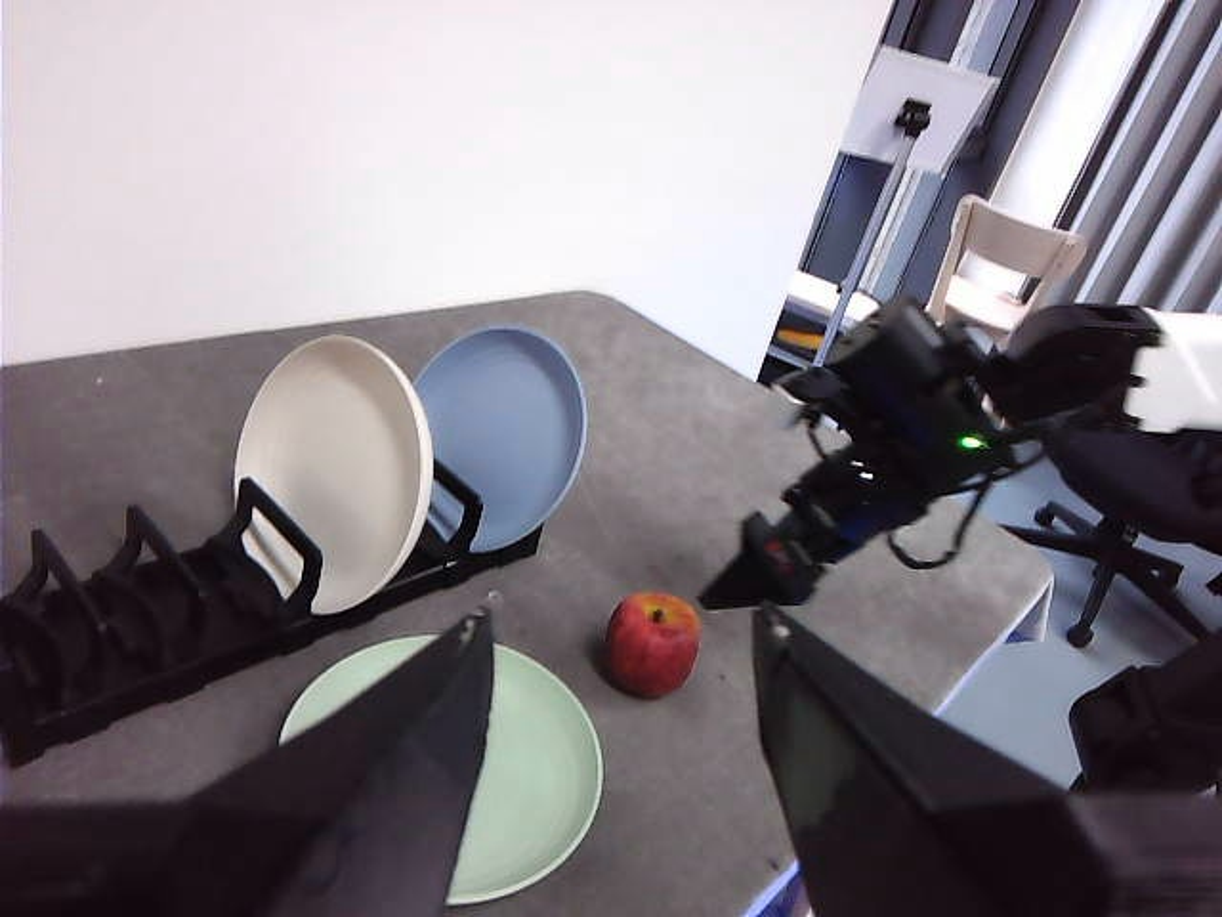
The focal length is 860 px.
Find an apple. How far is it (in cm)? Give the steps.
Pixel: (653, 644)
Edges: (637, 698), (663, 592)
Span in the image = √((663 - 637)² + (698 - 592)²) = 109 px
Physical span ≈ 8.2 cm
Depth = focal length × physical span / span in the image = 860 × 8.2 / 109 = 64.7 cm
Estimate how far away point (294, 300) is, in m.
0.99
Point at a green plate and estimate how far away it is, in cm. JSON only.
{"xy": [545, 784], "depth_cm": 56.8}
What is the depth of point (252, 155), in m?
0.86
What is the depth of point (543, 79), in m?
1.06
